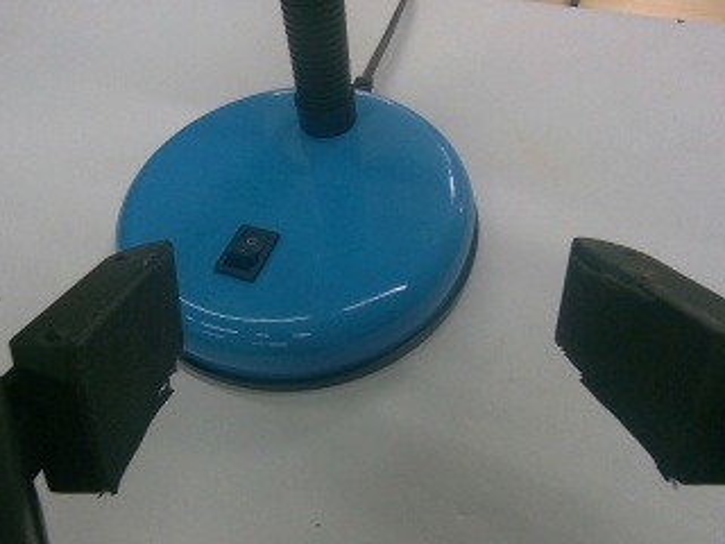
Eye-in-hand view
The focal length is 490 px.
Find a rocker switch and give the pixel.

(x=248, y=250)

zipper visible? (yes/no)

no

